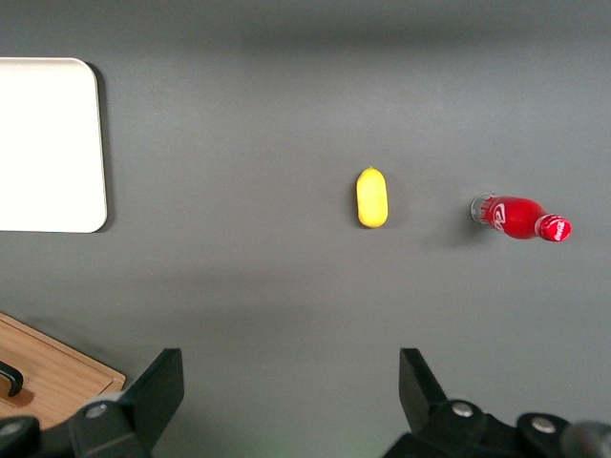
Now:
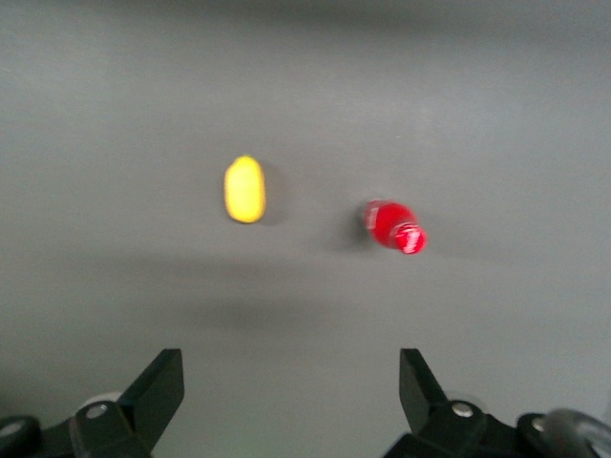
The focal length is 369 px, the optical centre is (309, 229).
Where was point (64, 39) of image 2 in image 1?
[204, 83]
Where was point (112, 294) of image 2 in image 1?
[251, 301]
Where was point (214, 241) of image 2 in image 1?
[341, 247]
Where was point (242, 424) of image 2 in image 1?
[372, 411]
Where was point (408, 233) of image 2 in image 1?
[556, 223]
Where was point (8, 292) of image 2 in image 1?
[162, 306]
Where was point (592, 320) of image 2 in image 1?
out of view
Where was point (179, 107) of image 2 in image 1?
[304, 131]
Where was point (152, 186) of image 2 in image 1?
[284, 202]
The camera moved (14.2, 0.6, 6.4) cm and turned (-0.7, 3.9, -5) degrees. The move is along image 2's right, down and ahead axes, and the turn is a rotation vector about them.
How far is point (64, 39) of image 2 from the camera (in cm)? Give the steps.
Same point in image 1: (204, 83)
Lens distortion: small
With the camera's turn undone = (204, 83) rotated by (0.7, -3.9, 5) degrees = (189, 65)
Parallax in x = 189 − 64 = 125 px
Pixels from centre = 189 − 309 = -120 px
Depth = (focal length × move right − pixels from centre × move ahead) / parallax = (369 × 14.2 − (-120) × 6.4) / 125 = (5239.8 − (-768)) / 125 = 6007.8 / 125 = 48.1 cm
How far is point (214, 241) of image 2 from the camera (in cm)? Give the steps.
Same point in image 1: (341, 247)
Lens distortion: small
With the camera's turn undone = (341, 247) rotated by (0.7, -3.9, 5) degrees = (314, 244)
Parallax in x = 314 − 214 = 100 px
Pixels from centre = 314 − 309 = 5 px
Depth = (focal length × move right − pixels from centre × move ahead) / parallax = (369 × 14.2 − 5 × 6.4) / 100 = (5239.8 − 32) / 100 = 5207.8 / 100 = 52.1 cm
